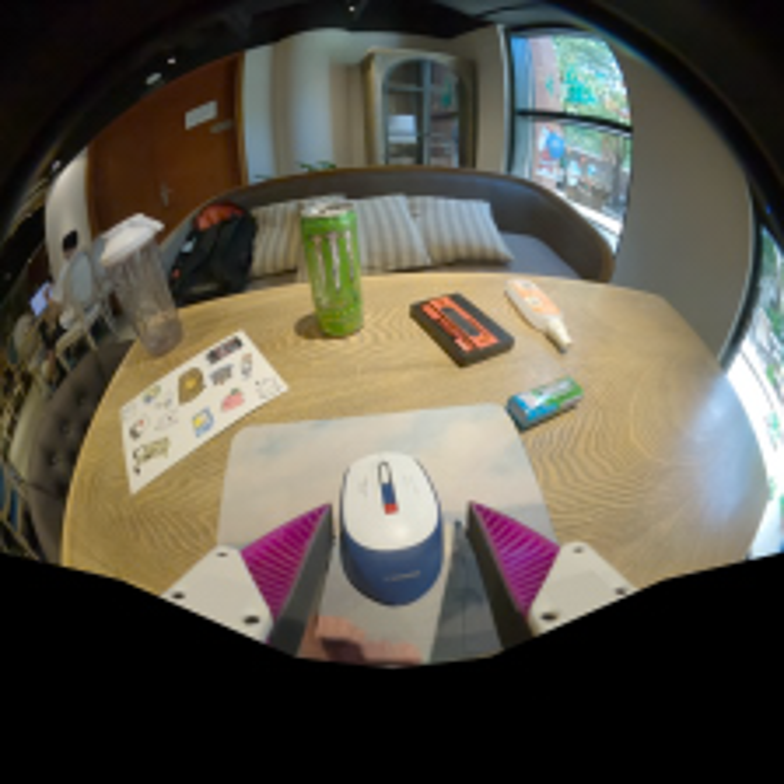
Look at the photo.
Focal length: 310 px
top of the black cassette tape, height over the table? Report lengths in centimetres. ~1.6 cm.
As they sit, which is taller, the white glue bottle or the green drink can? The green drink can.
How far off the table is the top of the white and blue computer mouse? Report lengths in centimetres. ~4.5 cm.
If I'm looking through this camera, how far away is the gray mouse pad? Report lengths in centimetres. ~23.7 cm.
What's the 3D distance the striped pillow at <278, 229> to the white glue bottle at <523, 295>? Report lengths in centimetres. ~106.9 cm.
